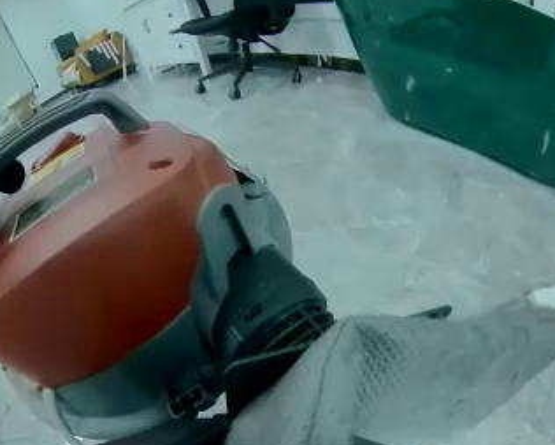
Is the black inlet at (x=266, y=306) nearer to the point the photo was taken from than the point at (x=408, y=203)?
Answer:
yes
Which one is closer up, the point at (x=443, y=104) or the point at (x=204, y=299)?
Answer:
The point at (x=204, y=299).
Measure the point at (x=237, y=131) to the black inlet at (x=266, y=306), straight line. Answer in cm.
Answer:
Approximately 119.4cm.
